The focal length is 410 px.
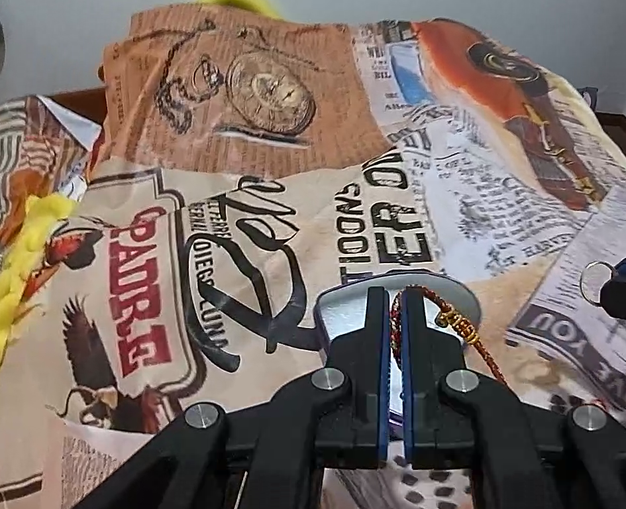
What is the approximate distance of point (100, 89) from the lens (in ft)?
2.257

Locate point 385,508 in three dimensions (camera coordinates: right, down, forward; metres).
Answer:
(0.030, 0.137, 0.184)

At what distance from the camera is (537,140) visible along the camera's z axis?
19.72 inches

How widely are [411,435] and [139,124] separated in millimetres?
461

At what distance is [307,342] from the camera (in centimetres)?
25.9

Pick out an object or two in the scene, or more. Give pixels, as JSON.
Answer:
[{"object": "red-and-gold braided bracelet", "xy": [463, 323]}, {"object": "ring", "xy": [595, 282]}]

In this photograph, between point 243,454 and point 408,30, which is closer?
point 243,454

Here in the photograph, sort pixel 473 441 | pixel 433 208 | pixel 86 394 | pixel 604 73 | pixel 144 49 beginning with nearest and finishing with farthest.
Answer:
pixel 473 441
pixel 86 394
pixel 433 208
pixel 144 49
pixel 604 73

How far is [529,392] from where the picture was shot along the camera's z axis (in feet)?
0.647

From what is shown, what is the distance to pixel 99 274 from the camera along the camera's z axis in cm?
25.7

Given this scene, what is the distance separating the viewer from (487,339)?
9.83 inches

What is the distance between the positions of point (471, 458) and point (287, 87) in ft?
1.750

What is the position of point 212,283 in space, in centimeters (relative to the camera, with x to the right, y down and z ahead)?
(-6.7, 2.0, 26.4)

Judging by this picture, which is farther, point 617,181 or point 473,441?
point 617,181

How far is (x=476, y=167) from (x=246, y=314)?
26.4 cm

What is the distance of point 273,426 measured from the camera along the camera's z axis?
0.073 m

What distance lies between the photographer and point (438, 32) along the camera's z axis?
664 mm

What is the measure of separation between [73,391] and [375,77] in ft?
2.016
